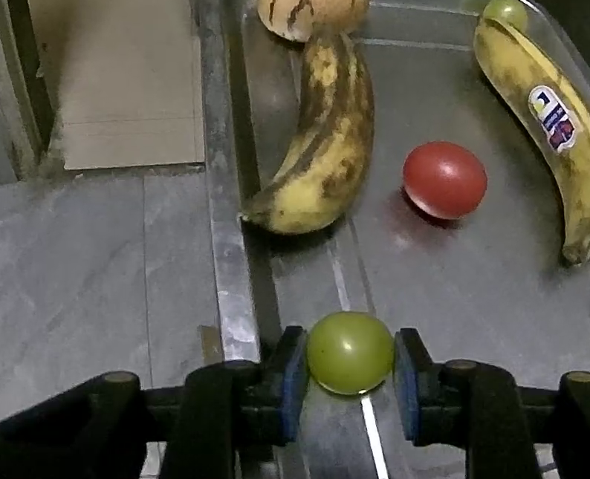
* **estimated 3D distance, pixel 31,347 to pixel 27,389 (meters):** 0.079
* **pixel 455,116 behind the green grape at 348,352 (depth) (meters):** 0.096
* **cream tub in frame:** no
